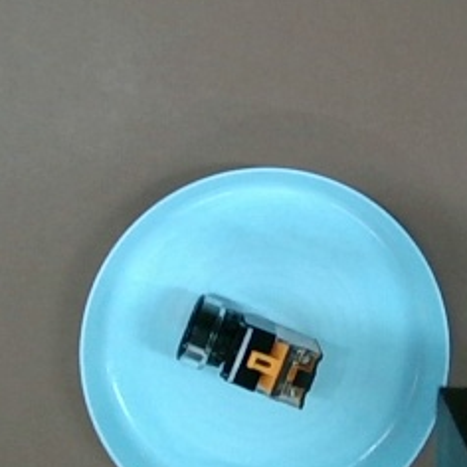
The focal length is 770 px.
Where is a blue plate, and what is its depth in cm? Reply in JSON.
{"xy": [311, 258], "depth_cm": 40.3}
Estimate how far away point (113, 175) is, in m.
0.408
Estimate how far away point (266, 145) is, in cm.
41.1
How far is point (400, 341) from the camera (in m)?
0.402
